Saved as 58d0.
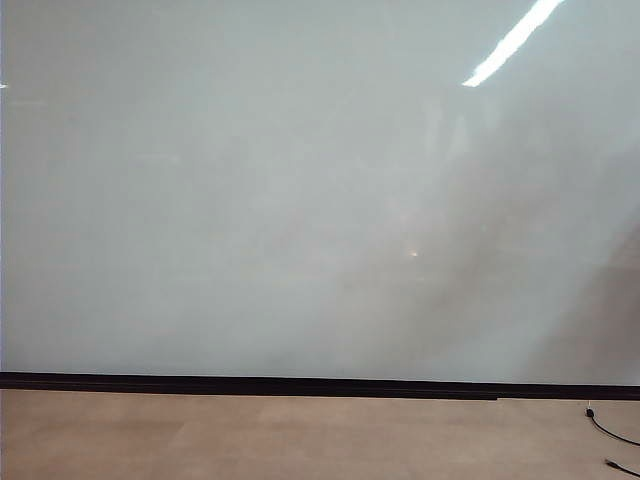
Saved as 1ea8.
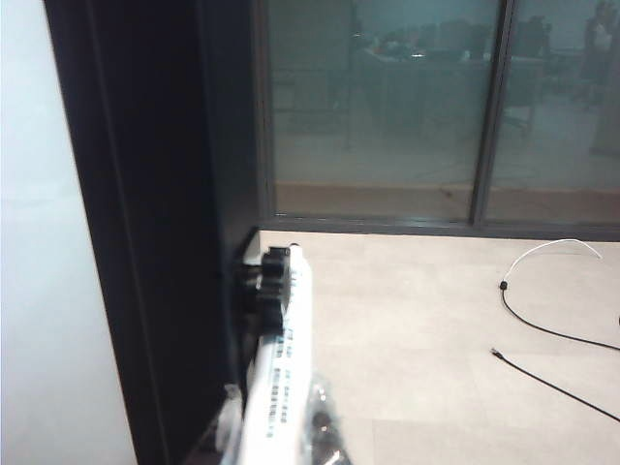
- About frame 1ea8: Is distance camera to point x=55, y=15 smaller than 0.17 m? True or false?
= True.
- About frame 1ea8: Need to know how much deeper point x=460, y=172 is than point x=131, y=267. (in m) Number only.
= 1.94
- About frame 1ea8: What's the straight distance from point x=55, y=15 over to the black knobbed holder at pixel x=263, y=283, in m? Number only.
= 0.07
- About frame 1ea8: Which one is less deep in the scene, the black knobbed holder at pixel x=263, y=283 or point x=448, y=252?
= black knobbed holder at pixel x=263, y=283
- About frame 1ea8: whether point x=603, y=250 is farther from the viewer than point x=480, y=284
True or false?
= True.
